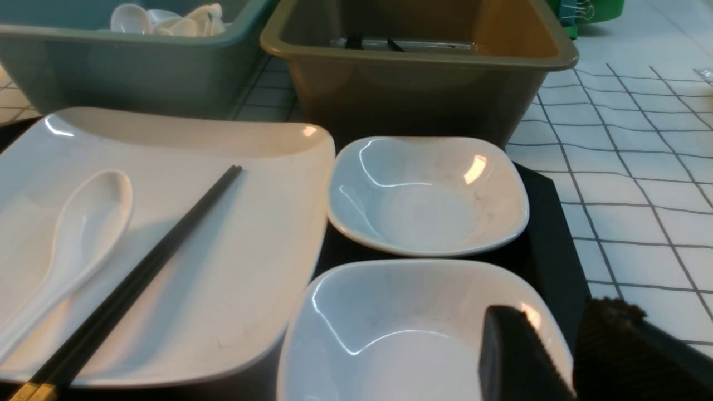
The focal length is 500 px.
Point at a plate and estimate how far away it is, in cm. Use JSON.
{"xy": [429, 195], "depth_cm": 38.2}
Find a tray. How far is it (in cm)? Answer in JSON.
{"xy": [538, 255], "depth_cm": 30.6}
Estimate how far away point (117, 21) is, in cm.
50.2
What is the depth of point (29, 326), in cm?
27.2
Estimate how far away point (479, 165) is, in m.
0.37
